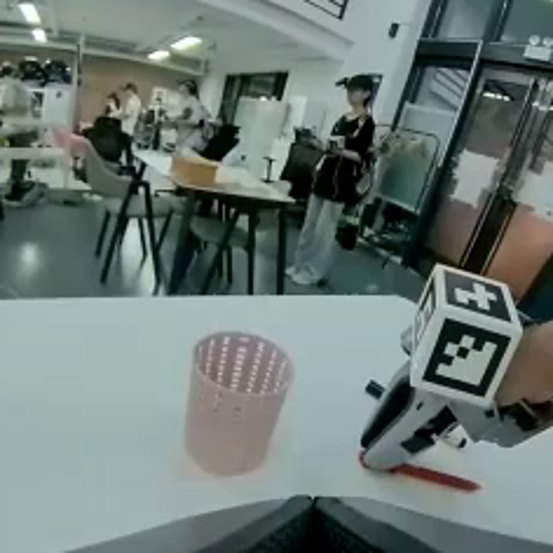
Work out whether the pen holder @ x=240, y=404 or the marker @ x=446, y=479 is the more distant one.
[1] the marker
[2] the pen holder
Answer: [1]
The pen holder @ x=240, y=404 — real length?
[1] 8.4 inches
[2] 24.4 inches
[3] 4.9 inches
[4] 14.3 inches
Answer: [3]
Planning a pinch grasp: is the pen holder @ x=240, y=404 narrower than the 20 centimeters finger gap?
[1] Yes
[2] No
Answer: [1]
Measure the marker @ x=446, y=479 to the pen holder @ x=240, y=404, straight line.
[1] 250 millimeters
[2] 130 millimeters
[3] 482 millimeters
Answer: [1]
